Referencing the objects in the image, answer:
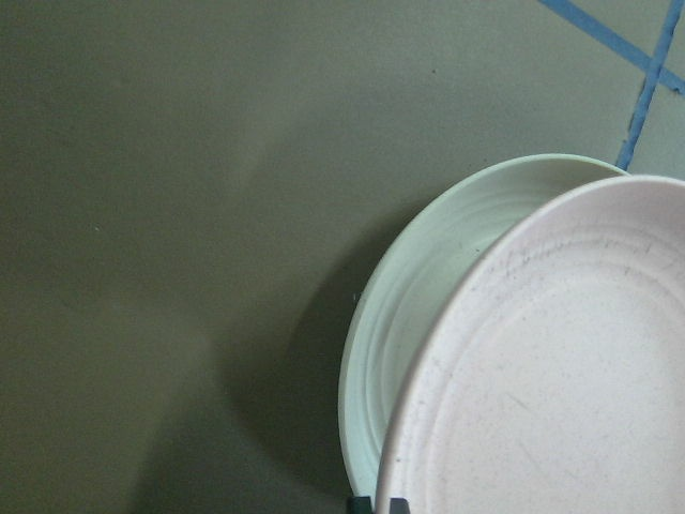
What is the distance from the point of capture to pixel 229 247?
22.6cm

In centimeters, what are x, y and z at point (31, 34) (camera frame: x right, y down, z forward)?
(-12.3, -8.9, 19.5)

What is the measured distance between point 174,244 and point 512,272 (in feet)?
0.464

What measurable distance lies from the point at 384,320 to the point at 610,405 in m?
0.102

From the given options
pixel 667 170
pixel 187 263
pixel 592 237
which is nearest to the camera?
pixel 592 237

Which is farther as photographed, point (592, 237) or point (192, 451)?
point (192, 451)

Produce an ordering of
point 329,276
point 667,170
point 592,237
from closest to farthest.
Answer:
point 592,237
point 329,276
point 667,170

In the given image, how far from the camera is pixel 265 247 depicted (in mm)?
231

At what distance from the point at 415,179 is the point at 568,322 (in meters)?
0.099

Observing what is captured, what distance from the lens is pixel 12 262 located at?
199 mm

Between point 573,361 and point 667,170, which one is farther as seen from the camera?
point 667,170

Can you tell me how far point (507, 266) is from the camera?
0.187 meters

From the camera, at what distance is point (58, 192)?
202mm

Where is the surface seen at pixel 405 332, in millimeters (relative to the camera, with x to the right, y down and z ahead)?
(29, 34, 235)

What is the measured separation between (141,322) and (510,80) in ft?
0.723

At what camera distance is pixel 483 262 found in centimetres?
17.0

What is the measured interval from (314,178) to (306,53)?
0.188 feet

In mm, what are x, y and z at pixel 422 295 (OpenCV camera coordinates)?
(38, 17, 236)

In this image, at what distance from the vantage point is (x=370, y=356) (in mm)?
224

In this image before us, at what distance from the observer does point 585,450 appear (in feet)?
0.673

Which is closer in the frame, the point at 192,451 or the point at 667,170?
the point at 192,451

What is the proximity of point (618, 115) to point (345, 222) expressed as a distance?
0.180 meters

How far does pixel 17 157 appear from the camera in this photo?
0.197 metres
